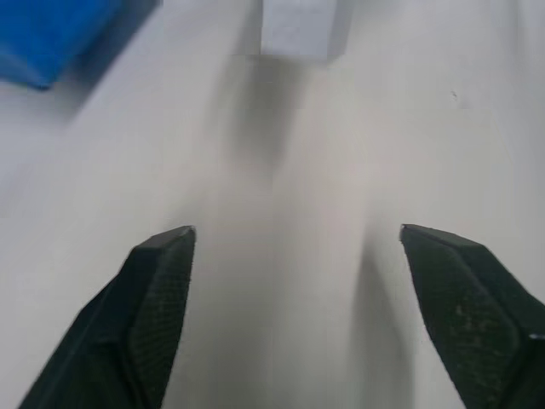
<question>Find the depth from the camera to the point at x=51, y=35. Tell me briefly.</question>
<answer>Somewhere near 124 mm.</answer>
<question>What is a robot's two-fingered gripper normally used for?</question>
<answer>It is normally used for grasping and moving objects.</answer>
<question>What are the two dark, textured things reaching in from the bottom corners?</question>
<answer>Gripper fingers</answer>
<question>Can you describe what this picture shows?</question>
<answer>Two dark gripper fingers are held open over a pale, shiny surface, with a blue object and a white block-like object near the top edge.</answer>
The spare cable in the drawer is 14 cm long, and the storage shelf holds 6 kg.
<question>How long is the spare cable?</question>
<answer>The spare cable is 14 cm long.</answer>
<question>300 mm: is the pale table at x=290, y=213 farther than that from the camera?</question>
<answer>no</answer>
